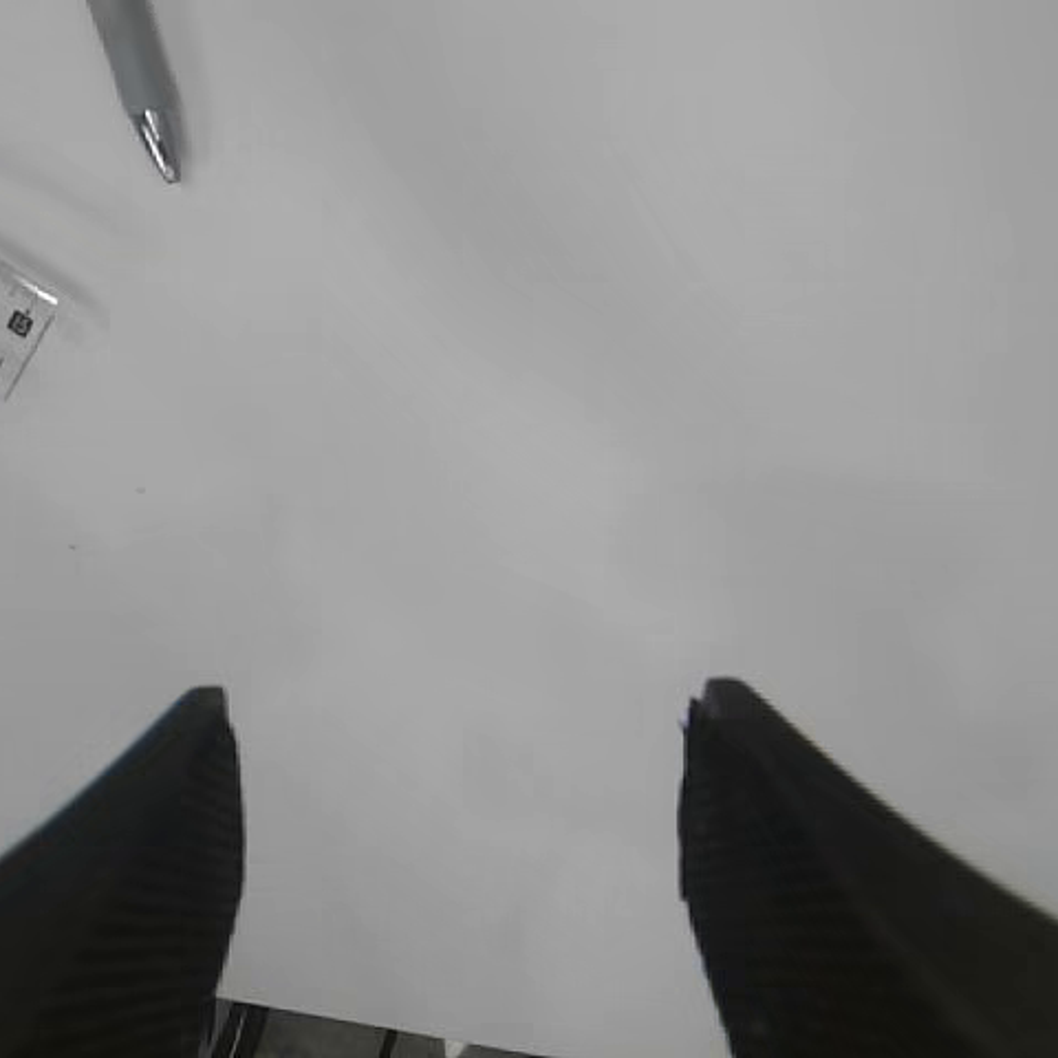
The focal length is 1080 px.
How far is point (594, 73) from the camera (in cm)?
25.7
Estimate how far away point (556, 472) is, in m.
0.283
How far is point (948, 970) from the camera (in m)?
0.068
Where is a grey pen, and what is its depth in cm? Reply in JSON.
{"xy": [142, 93], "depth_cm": 24.5}
